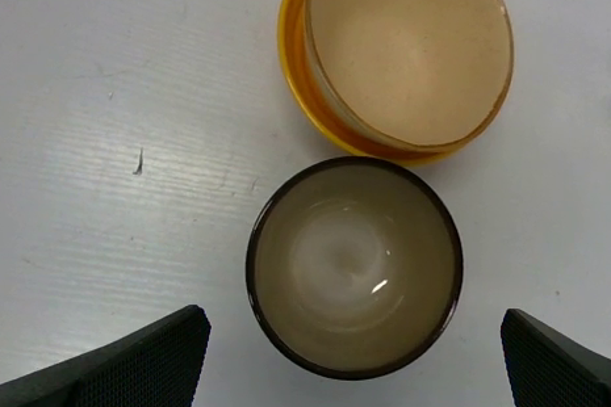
Measured left/right from the fingertips, the tan bowl at pixel <410, 46> sits 2.6 cm right.
The forward offset of the tan bowl at pixel <410, 46> from the gripper's fingertips along the approach axis is 20.7 cm.
